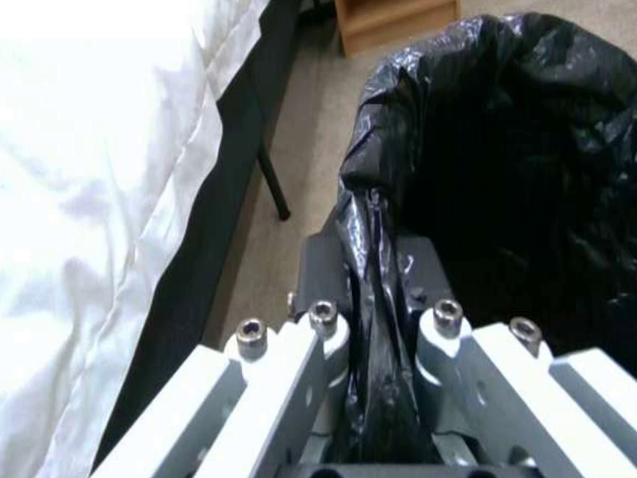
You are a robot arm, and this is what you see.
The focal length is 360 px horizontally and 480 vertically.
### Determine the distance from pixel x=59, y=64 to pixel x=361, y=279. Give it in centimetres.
27.5 cm

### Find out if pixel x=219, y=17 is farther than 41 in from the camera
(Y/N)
N

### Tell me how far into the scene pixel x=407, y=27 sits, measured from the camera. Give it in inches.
48.2 in

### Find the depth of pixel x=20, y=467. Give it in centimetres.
21.6 cm

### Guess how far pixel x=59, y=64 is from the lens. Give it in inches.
10.3 in

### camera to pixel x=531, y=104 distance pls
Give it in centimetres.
15.6 cm

